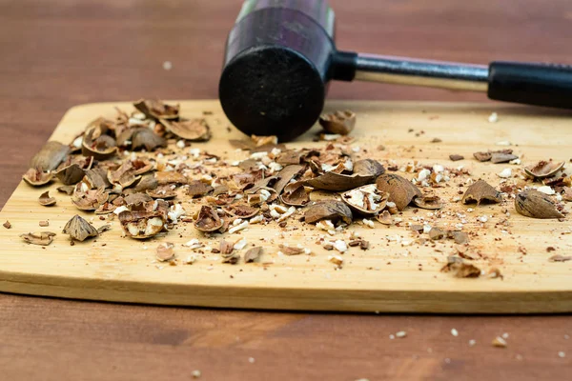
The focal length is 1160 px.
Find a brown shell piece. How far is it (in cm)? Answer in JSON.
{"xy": [338, 181], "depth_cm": 55.3}
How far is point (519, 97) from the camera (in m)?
0.635
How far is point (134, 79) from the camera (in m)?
0.737
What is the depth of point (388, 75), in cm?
64.0
